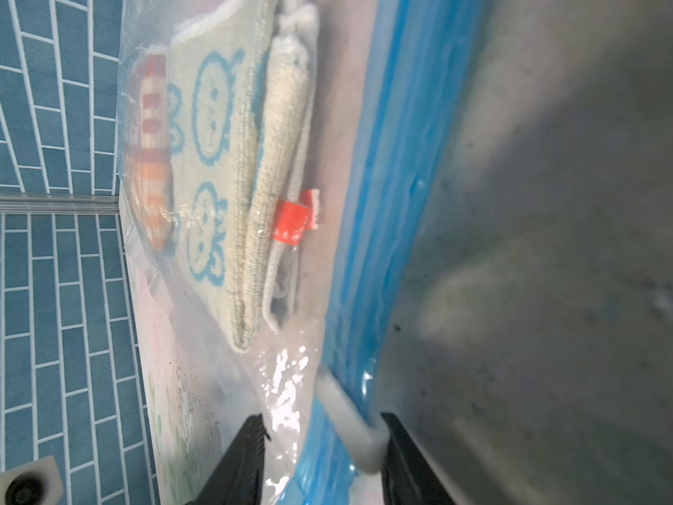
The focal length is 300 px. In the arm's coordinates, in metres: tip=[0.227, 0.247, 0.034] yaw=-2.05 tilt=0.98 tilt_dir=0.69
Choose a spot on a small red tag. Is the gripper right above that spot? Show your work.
Small red tag: pixel (293, 215)
Going straight down, the gripper lands at: (364, 401)
Offset right in the image ≈ -0.032 m
Offset up in the image ≈ 0.061 m
Image right, in the arm's axes = (cos(yaw), sin(yaw)) = (cos(-2.05), sin(-2.05)) = (-0.461, -0.887)
Image up, in the arm's axes = (-sin(yaw), cos(yaw)) = (0.887, -0.461)
Move = offset right × image right + offset up × image up = -0.032 × (-0.461, -0.887) + 0.061 × (0.887, -0.461) = (0.069, 0.000) m
Goal = tip + move = (0.227, 0.247) + (0.069, 0.000) = (0.296, 0.247) m
Length of the move = √(0.069² + 0.000²) = 0.069 m
Lined up (within 0.02 m)? 0.069 ≥ 0.02, so no
